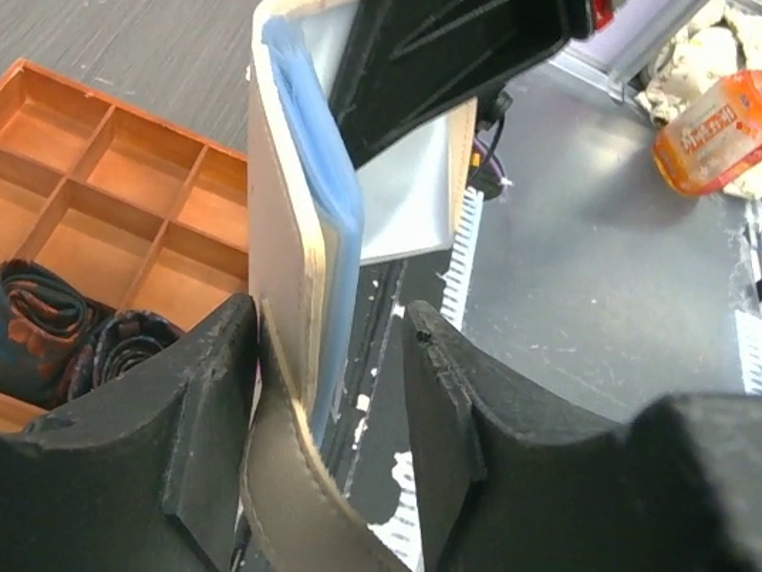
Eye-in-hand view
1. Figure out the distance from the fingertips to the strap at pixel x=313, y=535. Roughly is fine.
around 6 centimeters
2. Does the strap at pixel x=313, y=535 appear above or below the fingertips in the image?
below
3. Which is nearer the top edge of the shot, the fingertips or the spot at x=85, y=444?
the fingertips
